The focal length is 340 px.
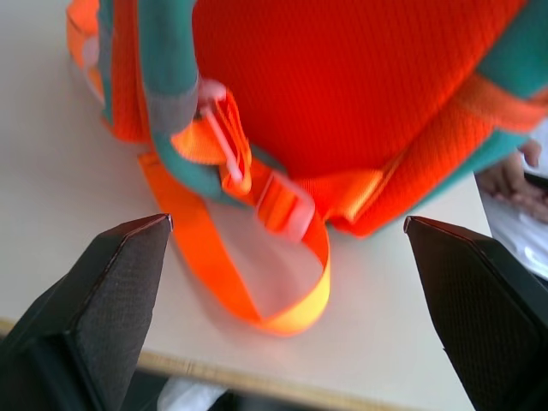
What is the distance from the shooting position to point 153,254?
9.0 cm

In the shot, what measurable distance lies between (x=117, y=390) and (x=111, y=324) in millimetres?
15

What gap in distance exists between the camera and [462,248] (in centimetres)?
7.4

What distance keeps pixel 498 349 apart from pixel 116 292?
73 mm

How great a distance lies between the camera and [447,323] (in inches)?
3.12

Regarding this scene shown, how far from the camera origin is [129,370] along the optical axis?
7.2cm

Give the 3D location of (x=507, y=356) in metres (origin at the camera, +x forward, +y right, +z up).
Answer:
(0.060, 0.043, -0.027)

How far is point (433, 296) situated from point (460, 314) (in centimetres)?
1.4

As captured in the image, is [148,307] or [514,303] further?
[148,307]

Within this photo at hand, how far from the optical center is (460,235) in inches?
3.03

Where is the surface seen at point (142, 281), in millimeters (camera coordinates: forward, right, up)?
(80, -30, -18)

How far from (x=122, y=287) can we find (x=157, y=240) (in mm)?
25

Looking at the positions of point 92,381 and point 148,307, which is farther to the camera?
point 148,307

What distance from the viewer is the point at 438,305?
0.275ft

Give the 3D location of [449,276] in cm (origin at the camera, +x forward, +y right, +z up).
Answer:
(7.9, 4.2, -1.7)

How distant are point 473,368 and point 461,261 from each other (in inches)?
0.87

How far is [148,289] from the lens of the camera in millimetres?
85

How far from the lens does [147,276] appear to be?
0.084 m

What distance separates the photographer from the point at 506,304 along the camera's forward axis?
6.1 centimetres

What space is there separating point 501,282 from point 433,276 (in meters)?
0.025
